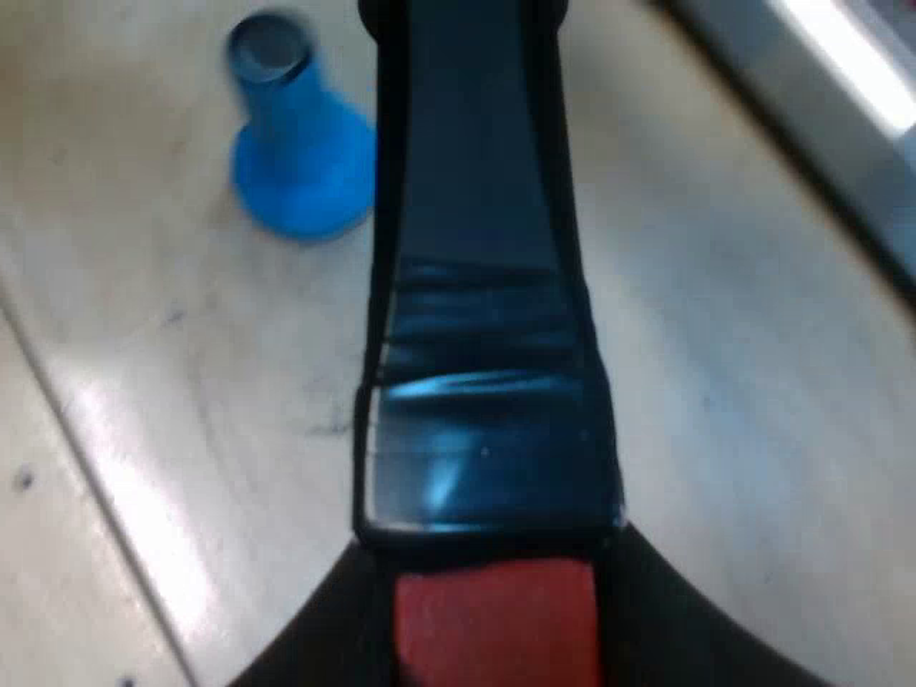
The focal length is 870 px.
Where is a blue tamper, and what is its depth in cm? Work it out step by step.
Location: (304, 165)
Opposite edges: (244, 128), (365, 122)
Span in the image = sqrt((365 - 244)^2 + (128 - 122)^2) = 121 px
Physical span: about 3.9 cm
Distance from the camera = focal length * physical span / span in the image = 870 * 3.9 / 121 = 28.0 cm
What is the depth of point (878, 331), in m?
0.290
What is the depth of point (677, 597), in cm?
8.1
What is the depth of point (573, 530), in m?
0.084
